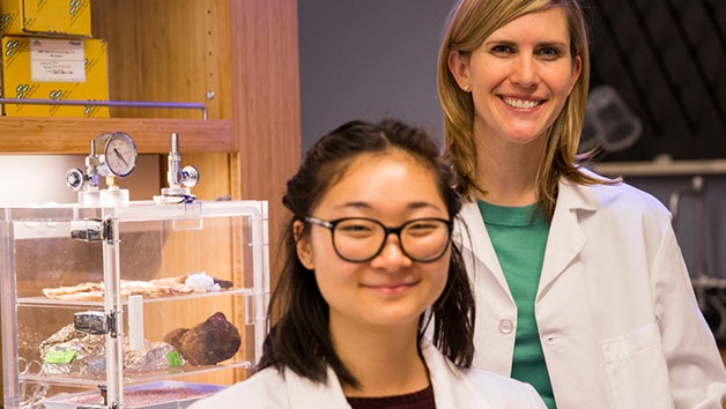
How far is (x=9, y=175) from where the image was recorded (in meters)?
2.98

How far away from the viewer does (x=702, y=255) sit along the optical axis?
16.7 ft

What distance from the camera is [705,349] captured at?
6.75ft

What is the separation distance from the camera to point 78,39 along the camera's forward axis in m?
3.06

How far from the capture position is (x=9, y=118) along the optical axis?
2724 mm

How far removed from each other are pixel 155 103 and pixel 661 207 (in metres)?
1.49

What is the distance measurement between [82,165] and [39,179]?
135mm

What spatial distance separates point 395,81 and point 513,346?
356 centimetres

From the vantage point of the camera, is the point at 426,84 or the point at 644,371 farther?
the point at 426,84

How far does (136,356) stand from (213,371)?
0.35 metres

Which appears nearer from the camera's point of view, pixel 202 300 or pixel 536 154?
pixel 536 154

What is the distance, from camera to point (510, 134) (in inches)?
77.3

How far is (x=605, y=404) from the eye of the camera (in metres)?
2.03

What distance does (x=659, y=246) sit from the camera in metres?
2.07

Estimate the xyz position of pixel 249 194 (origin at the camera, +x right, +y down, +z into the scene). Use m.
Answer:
(-0.31, -0.03, 3.29)

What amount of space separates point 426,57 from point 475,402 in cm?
388

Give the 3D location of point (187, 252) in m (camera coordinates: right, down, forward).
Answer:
(-0.42, 0.11, 2.92)

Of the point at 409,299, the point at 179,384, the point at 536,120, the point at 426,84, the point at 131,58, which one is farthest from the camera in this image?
the point at 426,84

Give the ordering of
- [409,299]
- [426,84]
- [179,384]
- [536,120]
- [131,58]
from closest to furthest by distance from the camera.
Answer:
1. [409,299]
2. [536,120]
3. [179,384]
4. [131,58]
5. [426,84]

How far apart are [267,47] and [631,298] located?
1.58 m

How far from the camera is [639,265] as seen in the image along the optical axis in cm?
205

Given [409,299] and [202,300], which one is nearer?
[409,299]

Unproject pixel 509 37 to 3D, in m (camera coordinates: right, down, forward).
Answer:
(0.24, -0.27, 1.96)
